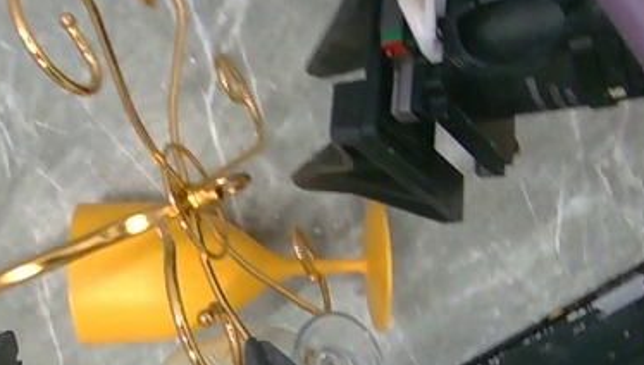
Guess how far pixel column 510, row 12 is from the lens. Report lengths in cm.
I'd say 26.1 centimetres.
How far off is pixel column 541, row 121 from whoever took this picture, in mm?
Close to 466 millimetres.
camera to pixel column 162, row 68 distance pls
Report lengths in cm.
44.5 centimetres, roughly.
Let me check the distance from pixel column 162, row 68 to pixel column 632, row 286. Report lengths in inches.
Looks like 12.0 inches.
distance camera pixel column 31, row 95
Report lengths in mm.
438 millimetres from the camera.
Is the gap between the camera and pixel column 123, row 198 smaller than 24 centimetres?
no
